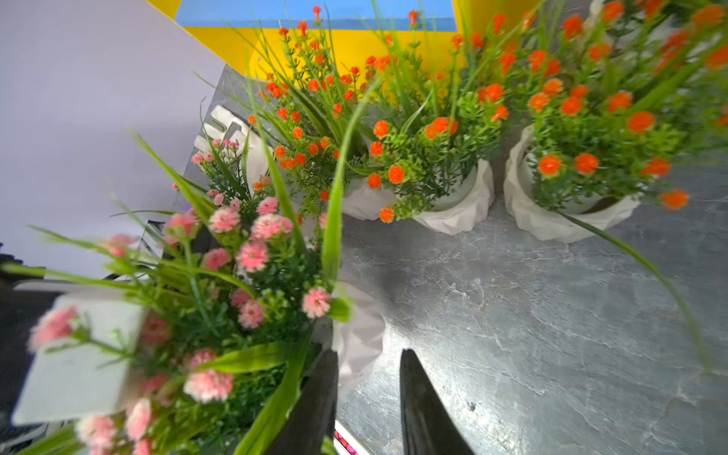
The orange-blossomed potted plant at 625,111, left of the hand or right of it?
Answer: Right
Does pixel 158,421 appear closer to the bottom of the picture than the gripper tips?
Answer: Yes
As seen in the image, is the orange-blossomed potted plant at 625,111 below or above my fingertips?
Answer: Above
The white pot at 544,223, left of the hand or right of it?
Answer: Right
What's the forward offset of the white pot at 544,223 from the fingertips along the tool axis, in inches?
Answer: Approximately 4.4 in
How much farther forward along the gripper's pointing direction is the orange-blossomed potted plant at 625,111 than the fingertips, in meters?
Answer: Approximately 0.064 m
